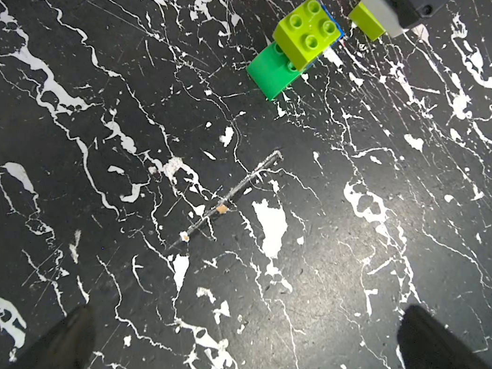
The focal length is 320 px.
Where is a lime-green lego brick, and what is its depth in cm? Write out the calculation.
Location: (308, 31)
Endpoints: (284, 51), (328, 16)
Apparent size = √((328 - 284)² + (51 - 16)²) = 56 px
Actual size ≈ 3.6 cm
Distance = focal length · actual size / apparent size = 320 · 3.6 / 56 = 20.6 cm
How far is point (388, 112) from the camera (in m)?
0.274
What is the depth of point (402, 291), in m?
0.257
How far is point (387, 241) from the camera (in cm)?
26.0
